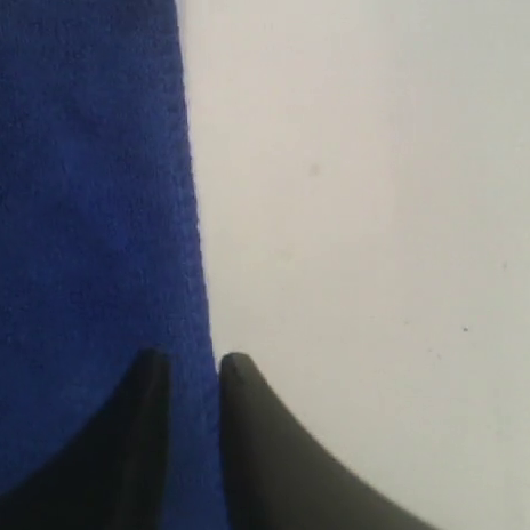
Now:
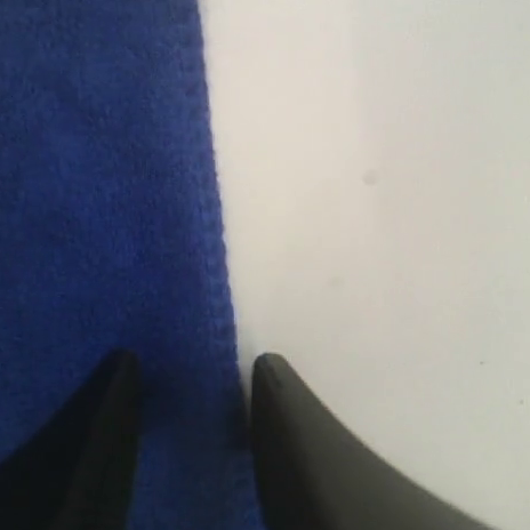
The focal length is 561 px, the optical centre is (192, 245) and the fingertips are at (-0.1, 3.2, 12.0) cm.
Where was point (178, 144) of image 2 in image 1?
[162, 150]
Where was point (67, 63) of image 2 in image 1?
[73, 83]
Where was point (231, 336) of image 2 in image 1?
[204, 314]
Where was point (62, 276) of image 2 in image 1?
[65, 256]
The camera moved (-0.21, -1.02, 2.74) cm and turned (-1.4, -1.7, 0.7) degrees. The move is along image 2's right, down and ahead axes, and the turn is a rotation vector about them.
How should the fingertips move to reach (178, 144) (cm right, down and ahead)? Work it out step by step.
In image 1: (162, 150)
Lens distortion: small
Without the rotation = (162, 150) rotated by (1.4, 1.7, -0.7) degrees = (177, 136)
Disparity in y = 136 - 144 = -8 px, too small to triangulate
Depth ≈ 10.9 cm
Right of the camera = (x - centre x) · depth / focal length = (178 - 192) · 10.9 / 561 = -0.3 cm
Down from the camera = (y - centre y) · depth / focal length = (144 - 245) · 10.9 / 561 = -2.0 cm
Offset = (right, down, depth) - fingertips = (-0.3, -2.0, 10.9) - (-0.1, 3.2, 12.0) = (-0.2, -5.2, -1.1) cm
Between the fingers? no
